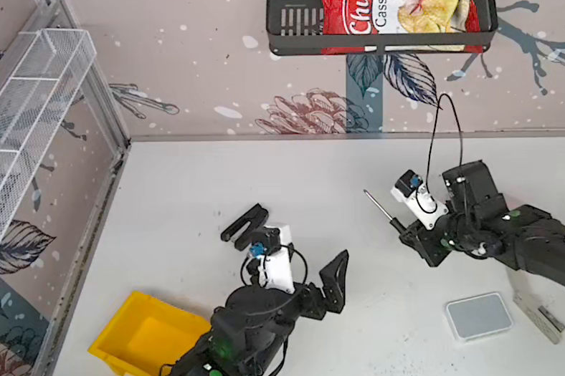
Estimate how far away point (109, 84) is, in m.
1.157
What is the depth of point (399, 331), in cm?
92.1
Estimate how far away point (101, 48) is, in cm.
106.3
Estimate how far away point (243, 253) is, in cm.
102.6
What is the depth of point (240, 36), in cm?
108.1
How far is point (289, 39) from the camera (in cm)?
94.2
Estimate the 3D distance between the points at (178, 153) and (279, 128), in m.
0.245
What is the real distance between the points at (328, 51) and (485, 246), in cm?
45.4
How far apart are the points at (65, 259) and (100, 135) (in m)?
0.300
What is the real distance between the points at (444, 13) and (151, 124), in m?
0.740
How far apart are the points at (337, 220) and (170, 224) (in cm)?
34.7
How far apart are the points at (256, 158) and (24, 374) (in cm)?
62.4
